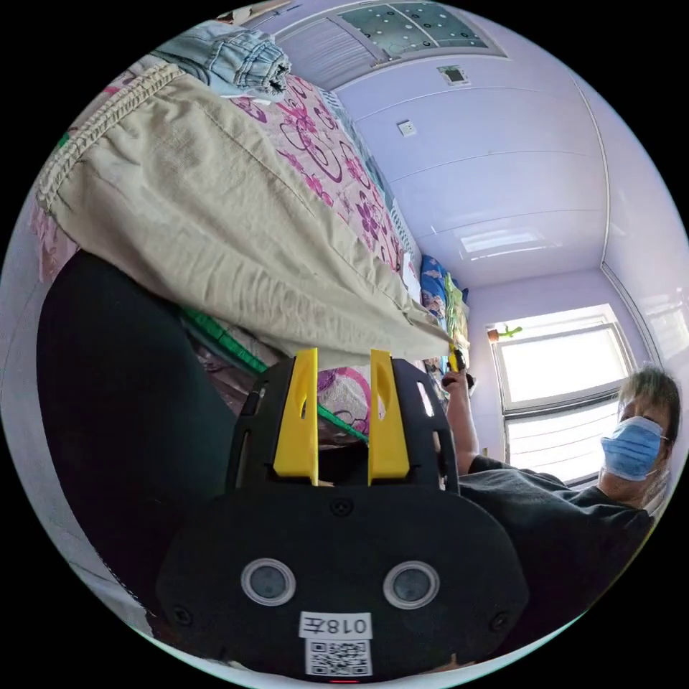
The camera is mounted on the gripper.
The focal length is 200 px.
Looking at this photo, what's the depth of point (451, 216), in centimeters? approx. 138.1 centimeters
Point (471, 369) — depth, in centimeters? approx. 158.2 centimeters
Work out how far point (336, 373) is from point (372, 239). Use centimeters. approx. 53.9 centimeters
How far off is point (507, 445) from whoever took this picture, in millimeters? approx. 1273 millimeters
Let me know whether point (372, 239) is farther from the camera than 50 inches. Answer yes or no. no
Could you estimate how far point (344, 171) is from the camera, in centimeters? approx. 54.4 centimeters
